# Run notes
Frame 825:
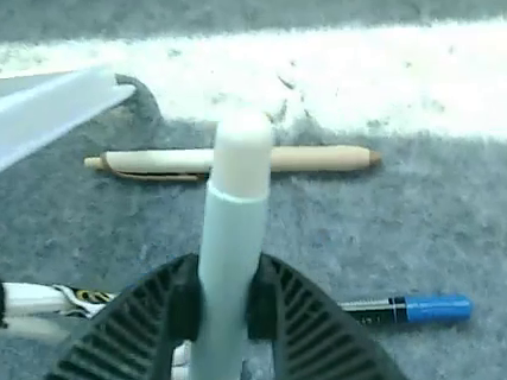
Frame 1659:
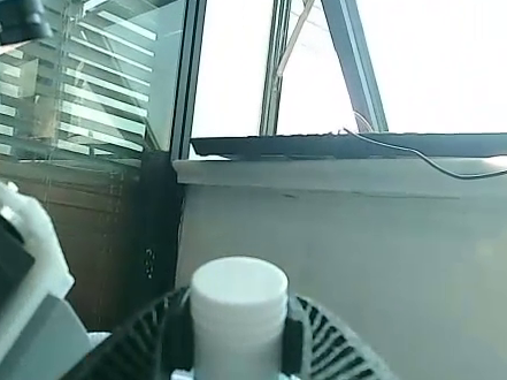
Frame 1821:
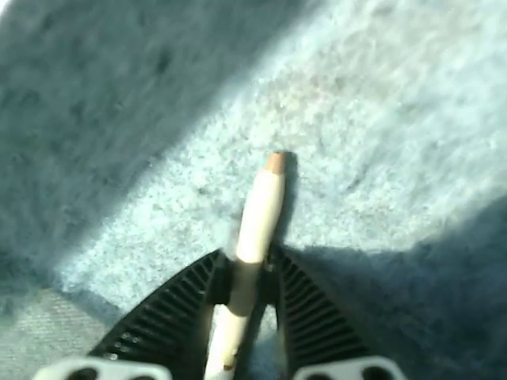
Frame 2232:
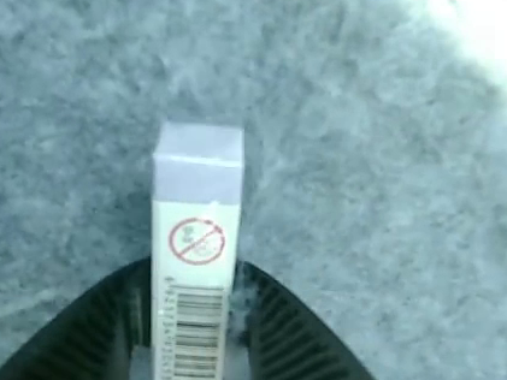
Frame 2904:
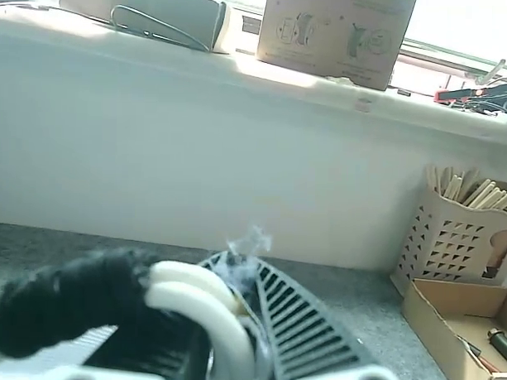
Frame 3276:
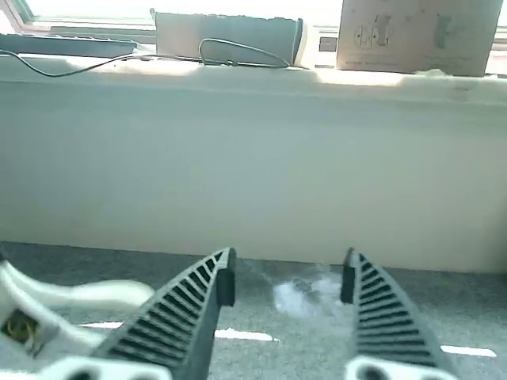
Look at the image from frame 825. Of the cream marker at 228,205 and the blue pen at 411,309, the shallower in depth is the cream marker.
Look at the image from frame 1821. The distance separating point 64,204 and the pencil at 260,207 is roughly 7.4 cm.
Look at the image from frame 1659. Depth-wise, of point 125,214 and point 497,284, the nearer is point 497,284.
